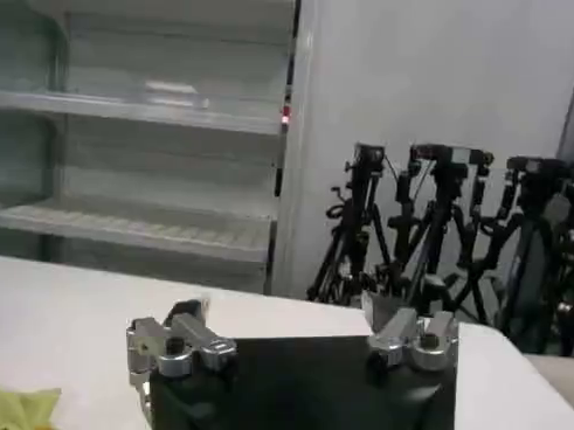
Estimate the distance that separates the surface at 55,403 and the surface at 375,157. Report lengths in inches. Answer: roughly 35.9 inches
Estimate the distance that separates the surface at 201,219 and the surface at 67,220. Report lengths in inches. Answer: roughly 16.6 inches
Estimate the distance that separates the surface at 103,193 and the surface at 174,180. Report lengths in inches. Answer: roughly 11.7 inches
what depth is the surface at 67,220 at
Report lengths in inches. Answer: roughly 46.5 inches
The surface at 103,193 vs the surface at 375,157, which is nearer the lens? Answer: the surface at 375,157
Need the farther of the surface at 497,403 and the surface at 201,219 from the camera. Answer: the surface at 201,219
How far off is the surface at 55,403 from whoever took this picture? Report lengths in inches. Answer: roughly 14.0 inches
